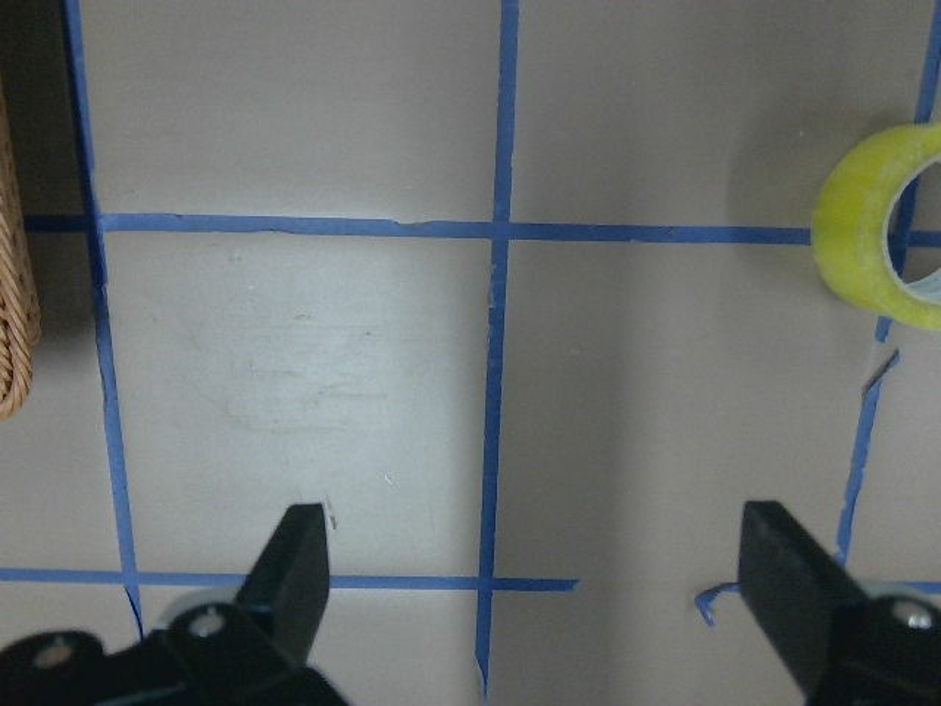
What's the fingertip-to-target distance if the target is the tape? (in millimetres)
307 mm

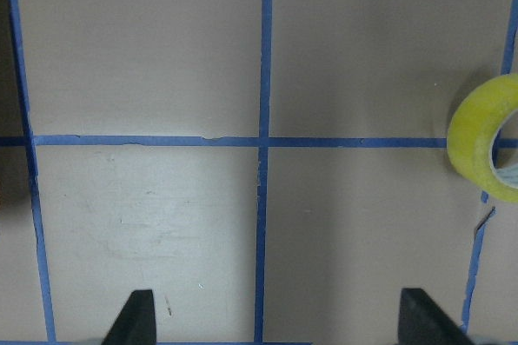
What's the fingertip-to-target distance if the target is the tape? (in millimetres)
313 mm

